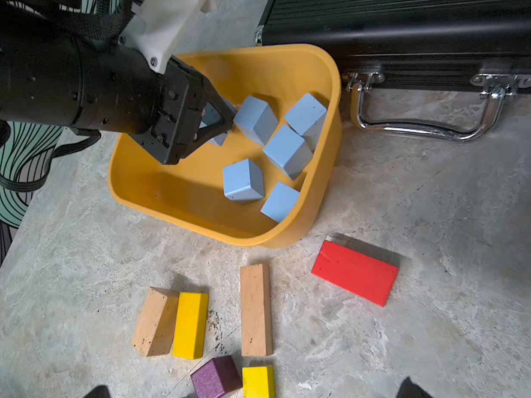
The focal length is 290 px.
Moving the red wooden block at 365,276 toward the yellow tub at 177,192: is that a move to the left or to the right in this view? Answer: Left
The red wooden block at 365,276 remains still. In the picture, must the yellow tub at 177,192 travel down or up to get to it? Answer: Down
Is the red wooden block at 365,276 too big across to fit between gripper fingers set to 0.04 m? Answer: No
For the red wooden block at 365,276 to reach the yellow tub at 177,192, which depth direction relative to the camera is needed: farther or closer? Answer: Farther
